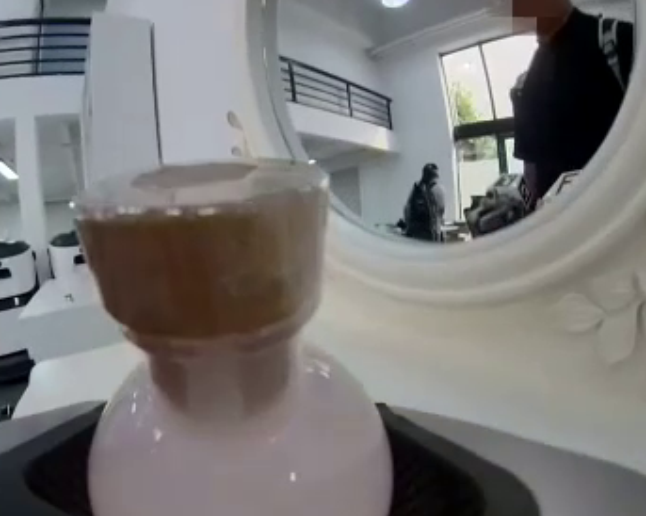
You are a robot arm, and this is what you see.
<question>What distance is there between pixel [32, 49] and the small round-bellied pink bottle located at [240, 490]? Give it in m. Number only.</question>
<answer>3.89</answer>
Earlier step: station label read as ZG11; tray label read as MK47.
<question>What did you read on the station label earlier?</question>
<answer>It read ZG11.</answer>
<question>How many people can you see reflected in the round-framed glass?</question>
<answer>Two people are visible in the reflection.</answer>
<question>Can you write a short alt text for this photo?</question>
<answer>A rounded pinkish container with a brown upper part stands in front of an ornate white-framed mirror in a bright white room.</answer>
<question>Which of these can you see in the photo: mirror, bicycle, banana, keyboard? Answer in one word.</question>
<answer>Mirror</answer>
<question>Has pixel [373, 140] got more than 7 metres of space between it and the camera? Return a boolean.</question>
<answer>False</answer>
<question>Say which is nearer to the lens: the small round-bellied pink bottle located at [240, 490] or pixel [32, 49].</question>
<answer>small round-bellied pink bottle located at [240, 490]</answer>
